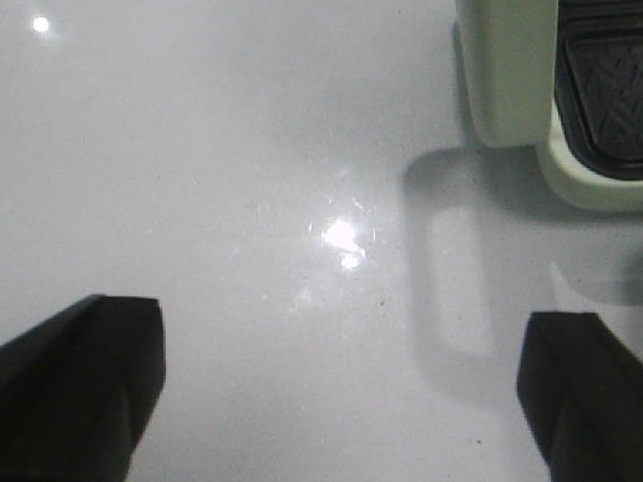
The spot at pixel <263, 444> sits 32 cm from the camera.
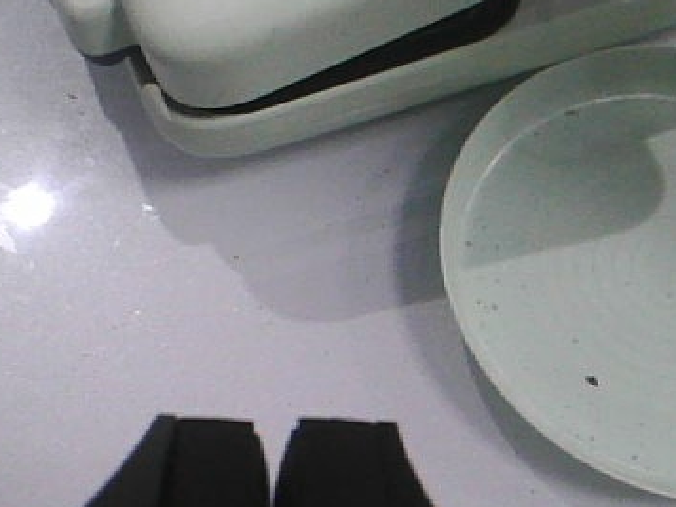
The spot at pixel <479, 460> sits 34 cm from the camera.
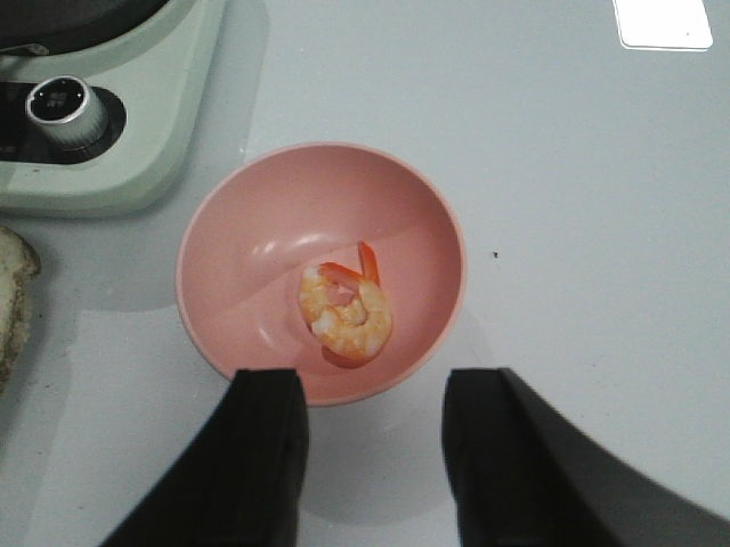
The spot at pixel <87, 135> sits 29 cm from the camera.
